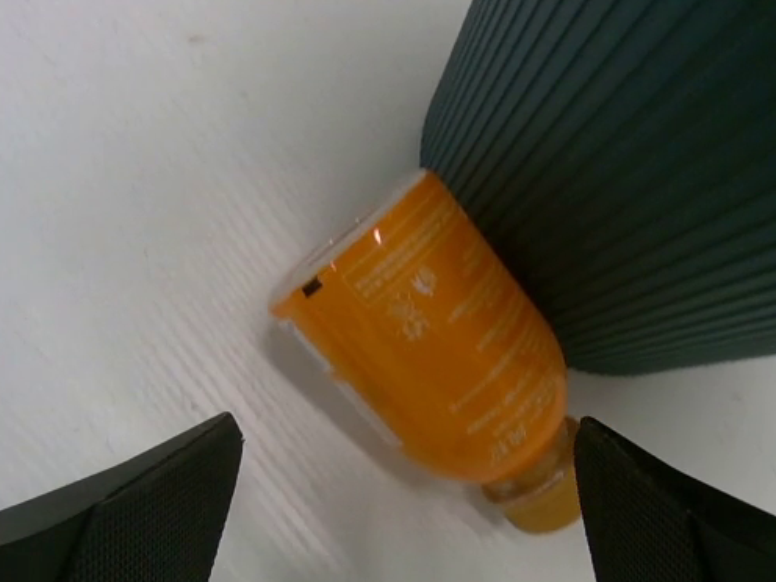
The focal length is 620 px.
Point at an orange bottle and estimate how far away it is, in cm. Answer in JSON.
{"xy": [424, 330], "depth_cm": 15.7}
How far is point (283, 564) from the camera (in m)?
0.198
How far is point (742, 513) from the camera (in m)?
0.089
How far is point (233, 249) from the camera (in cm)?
21.3
